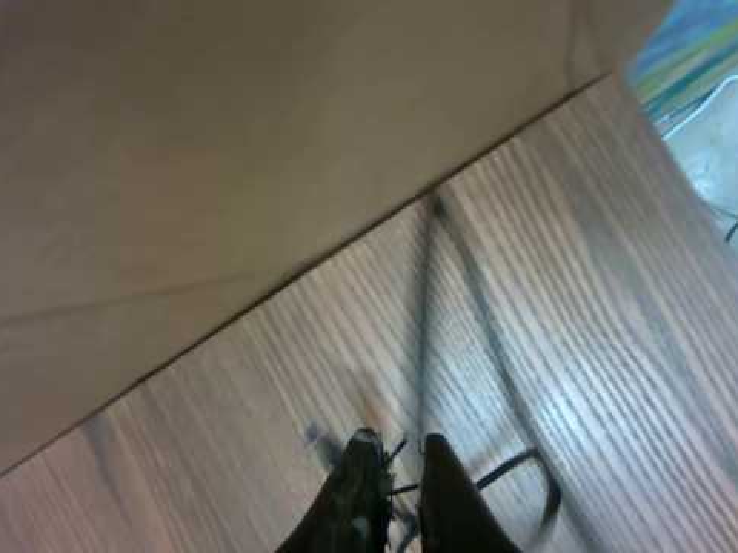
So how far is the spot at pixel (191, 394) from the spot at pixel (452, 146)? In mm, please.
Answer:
239
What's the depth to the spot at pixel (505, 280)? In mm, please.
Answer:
260
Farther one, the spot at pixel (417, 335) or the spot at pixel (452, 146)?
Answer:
spot at pixel (417, 335)
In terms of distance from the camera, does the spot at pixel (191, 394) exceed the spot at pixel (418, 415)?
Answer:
yes
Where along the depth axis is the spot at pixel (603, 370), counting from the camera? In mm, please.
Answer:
248
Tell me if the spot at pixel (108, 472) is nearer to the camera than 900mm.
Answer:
yes
